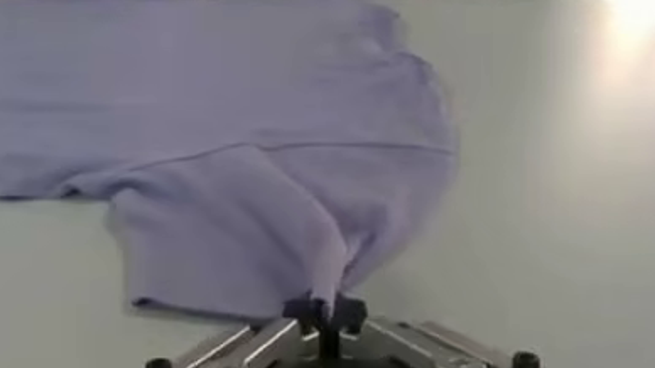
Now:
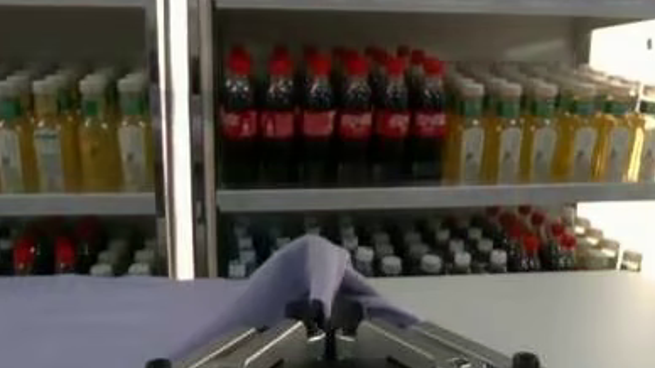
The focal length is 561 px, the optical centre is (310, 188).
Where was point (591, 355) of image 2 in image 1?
[529, 34]
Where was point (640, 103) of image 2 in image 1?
out of view
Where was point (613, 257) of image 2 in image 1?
hidden
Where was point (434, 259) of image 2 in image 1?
hidden
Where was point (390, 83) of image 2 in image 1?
out of view
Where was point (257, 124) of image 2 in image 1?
out of view
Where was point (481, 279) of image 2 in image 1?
out of view
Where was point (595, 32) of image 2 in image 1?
out of view
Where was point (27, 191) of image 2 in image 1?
out of view
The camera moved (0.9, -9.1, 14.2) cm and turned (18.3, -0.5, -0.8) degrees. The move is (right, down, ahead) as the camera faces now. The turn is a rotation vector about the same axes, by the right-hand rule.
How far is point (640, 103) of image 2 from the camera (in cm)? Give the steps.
Match in image 1: out of view, so can't triangulate
Estimated depth: about 107.9 cm
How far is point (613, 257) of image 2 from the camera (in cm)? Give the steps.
Match in image 1: hidden, so can't triangulate
Estimated depth: about 113.4 cm
